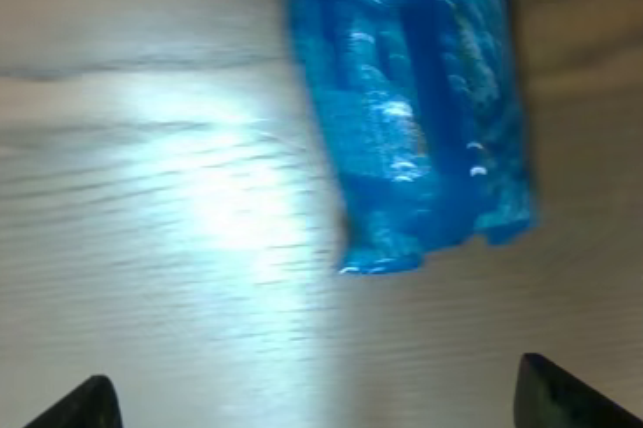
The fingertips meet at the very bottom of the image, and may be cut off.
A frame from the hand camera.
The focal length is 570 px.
Question: For the next grasp on the blue packet at <401, 32>, shift left or shift right?
Answer: right

Question: how far is the blue packet at <401, 32> in front of gripper along the direction its pointing
[metres]
Answer: 0.06 m

